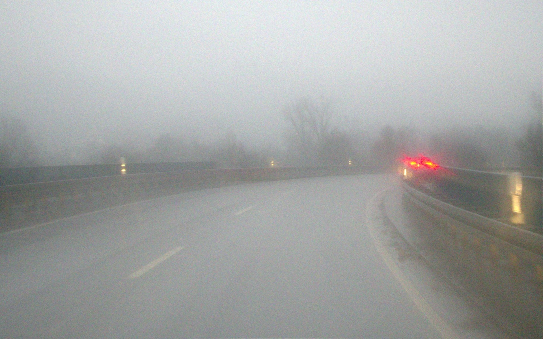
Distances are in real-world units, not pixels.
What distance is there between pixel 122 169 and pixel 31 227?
1241cm

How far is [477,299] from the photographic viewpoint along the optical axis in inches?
405

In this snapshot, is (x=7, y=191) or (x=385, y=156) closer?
(x=7, y=191)

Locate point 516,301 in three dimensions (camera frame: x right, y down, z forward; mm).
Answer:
(2577, 1408, 10102)

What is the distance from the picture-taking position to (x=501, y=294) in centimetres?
1029

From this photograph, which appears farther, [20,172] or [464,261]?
[20,172]

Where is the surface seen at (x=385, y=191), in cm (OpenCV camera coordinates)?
(347, 76, 2909)

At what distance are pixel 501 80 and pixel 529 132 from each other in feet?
2.08

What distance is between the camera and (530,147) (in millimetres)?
10470

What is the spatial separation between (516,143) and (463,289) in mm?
1679

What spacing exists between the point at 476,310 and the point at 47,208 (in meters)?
15.7

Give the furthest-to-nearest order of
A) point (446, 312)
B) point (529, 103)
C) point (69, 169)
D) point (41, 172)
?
point (69, 169)
point (41, 172)
point (529, 103)
point (446, 312)

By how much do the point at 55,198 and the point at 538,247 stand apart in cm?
1599

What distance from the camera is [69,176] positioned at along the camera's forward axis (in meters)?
28.1

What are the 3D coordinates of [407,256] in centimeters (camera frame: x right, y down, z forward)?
(209, 136, 1467)

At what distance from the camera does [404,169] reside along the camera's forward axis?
2888 centimetres

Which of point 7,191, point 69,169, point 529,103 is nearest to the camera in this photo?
point 529,103

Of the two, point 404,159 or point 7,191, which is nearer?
point 7,191

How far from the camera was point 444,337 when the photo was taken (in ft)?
28.2

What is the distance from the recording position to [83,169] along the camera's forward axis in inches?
1171

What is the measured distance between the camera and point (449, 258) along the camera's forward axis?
1043 centimetres

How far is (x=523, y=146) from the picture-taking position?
10303 millimetres

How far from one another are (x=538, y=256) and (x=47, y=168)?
18755 mm
